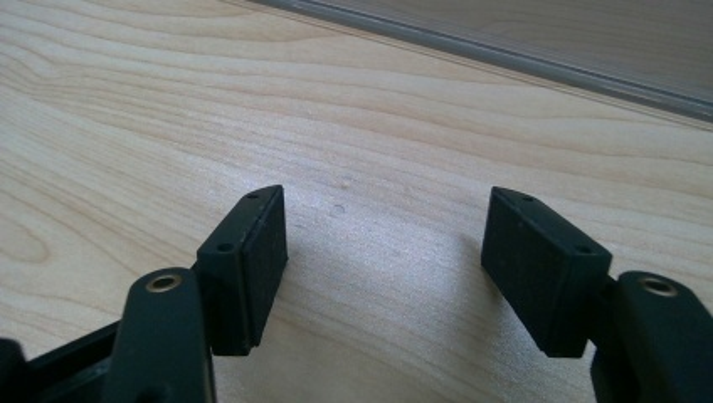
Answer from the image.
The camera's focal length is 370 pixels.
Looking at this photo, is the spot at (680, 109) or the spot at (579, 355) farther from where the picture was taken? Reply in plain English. Of the spot at (680, 109) and the spot at (579, 355), the one farther from the camera is the spot at (680, 109).
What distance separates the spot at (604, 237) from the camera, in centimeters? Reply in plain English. From the lens, the spot at (604, 237) is about 11.3 cm away.
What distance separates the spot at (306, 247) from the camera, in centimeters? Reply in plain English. The camera is separated from the spot at (306, 247) by 11.0 cm.
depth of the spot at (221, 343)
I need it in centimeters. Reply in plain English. Along the camera's viewing axis, the spot at (221, 343) is 6.8 cm out.
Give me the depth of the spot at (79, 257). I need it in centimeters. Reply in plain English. The range from the camera to the spot at (79, 257) is 10.7 cm.
